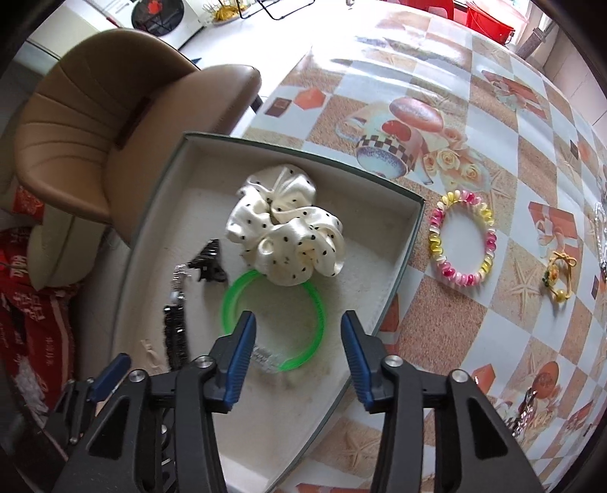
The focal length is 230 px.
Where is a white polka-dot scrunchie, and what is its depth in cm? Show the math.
Pixel: (275, 211)
Opposite edges: (244, 259), (318, 207)
Size in pixels = sqrt((318 - 244)^2 + (259 - 207)^2) = 90 px
Actual size ≈ 5.9 cm
Distance = focal length * actual size / size in pixels = 230 * 5.9 / 90 = 15.1 cm
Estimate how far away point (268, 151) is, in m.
0.16
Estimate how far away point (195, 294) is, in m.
0.19
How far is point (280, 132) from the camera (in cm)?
19.3
